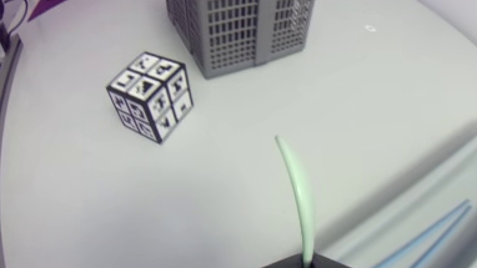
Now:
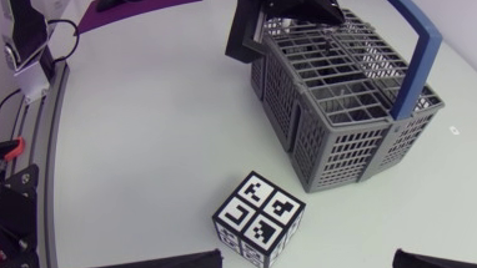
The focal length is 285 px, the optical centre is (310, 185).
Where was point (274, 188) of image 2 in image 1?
[159, 58]
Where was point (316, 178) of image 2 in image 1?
[207, 58]
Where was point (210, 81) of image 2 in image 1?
[134, 21]
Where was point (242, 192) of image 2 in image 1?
[133, 66]
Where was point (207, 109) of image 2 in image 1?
[129, 39]
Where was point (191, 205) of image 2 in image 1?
[105, 105]
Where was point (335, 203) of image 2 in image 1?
[232, 83]
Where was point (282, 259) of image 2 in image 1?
[176, 132]
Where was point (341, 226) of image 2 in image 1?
[237, 99]
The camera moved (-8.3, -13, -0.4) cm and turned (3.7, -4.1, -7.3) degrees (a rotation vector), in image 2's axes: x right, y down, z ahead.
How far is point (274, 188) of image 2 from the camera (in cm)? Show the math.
Match in image 1: (159, 58)
Lens distortion: too large to triangulate
Depth ≈ 25.6 cm
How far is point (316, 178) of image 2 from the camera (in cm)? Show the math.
Match in image 1: (207, 58)
Lens distortion: too large to triangulate
Depth ≈ 29.7 cm
